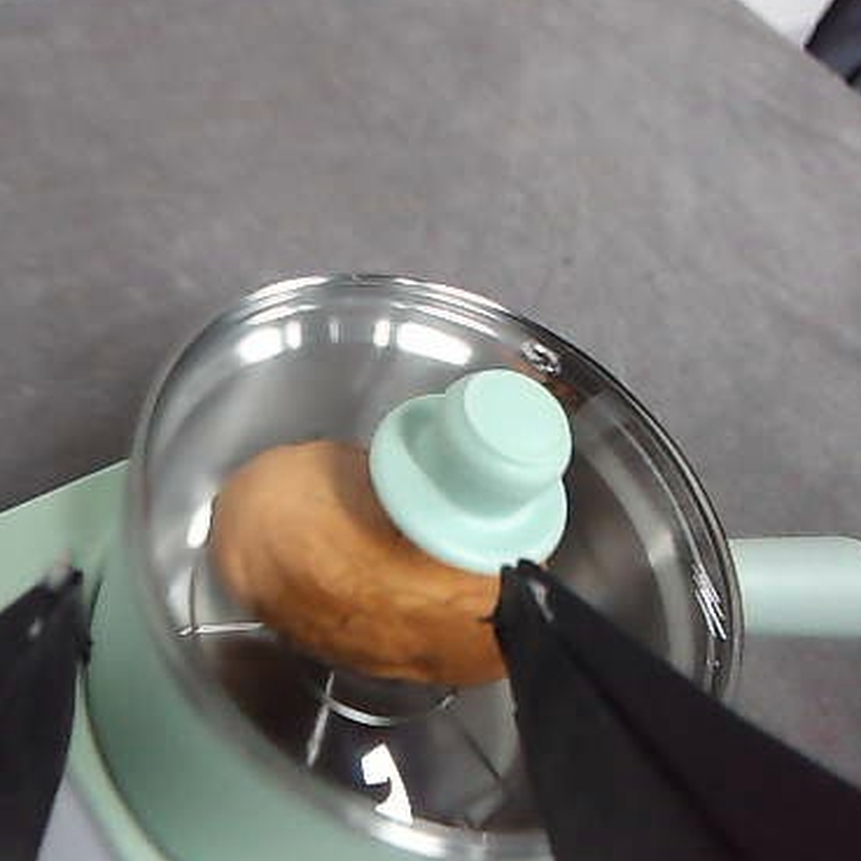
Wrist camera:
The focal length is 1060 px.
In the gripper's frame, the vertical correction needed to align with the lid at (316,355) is 3.9 cm down.
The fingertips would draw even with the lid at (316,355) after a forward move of 17.9 cm.
